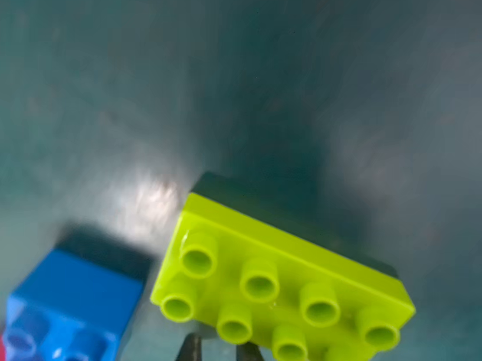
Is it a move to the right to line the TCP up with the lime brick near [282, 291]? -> yes
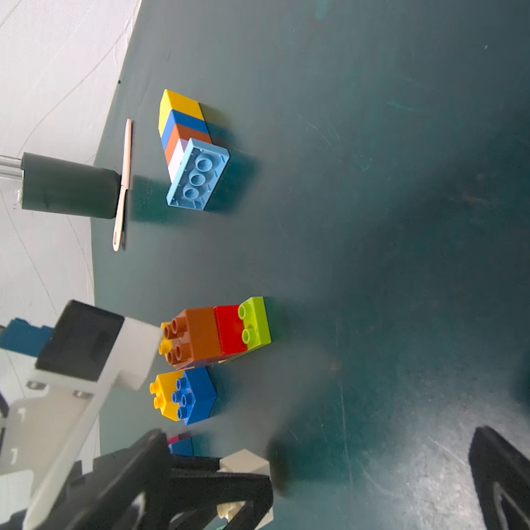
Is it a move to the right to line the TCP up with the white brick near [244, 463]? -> no
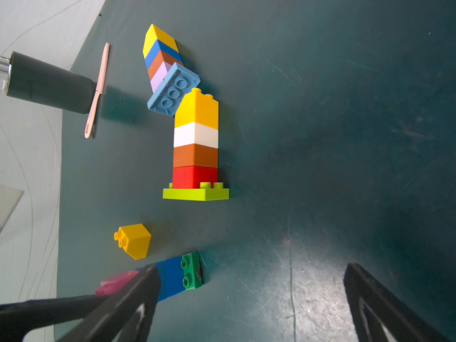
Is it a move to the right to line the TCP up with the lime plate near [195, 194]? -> no
